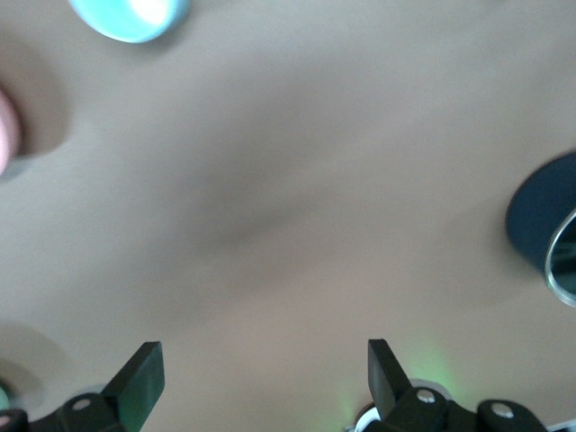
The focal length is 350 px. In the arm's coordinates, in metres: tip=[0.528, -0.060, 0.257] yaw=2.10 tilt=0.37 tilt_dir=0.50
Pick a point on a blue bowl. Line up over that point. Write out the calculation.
Blue bowl: pixel (135, 22)
Where the gripper would land: (280, 160)
Error right in the image ~ -0.130 m
Error up in the image ~ 0.141 m
Image right, in the arm's axes = (cos(yaw), sin(yaw)) = (cos(2.10), sin(2.10)) = (-0.505, 0.863)
Image up, in the arm's axes = (-sin(yaw), cos(yaw)) = (-0.863, -0.505)
Move = error right * image right + error up * image up = -0.130 * (-0.505, 0.863) + 0.141 * (-0.863, -0.505) = (-0.056, -0.183) m
New position = tip + move = (0.528, -0.060) + (-0.056, -0.183) = (0.472, -0.243) m
Distance to move = sqrt((-0.056)**2 + (-0.183)**2) = 0.191 m
Lined up before the move (within 0.02 m)? 0.191 >= 0.02, so no
